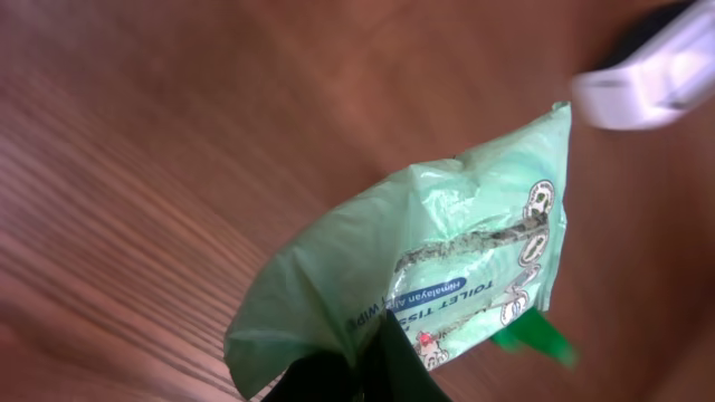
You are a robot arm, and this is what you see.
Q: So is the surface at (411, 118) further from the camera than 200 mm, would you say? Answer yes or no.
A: Yes
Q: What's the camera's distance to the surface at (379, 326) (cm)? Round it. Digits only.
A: 8
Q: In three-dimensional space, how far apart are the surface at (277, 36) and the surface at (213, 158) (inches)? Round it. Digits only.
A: 4
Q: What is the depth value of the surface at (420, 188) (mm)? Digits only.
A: 96
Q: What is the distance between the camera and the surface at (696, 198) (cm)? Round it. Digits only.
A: 58
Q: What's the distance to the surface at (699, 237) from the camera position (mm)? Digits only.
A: 624
